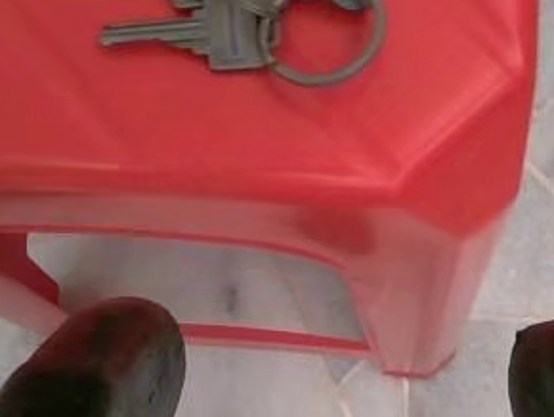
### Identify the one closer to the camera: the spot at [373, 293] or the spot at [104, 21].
The spot at [104, 21]

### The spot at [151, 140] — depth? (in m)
0.217 meters

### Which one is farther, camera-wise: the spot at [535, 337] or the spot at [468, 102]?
The spot at [468, 102]

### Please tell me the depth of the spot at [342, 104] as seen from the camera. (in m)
0.210 meters

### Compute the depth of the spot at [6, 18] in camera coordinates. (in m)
0.229 meters

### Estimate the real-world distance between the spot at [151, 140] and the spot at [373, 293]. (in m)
0.138 meters

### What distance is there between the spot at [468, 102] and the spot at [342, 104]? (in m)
0.034 meters

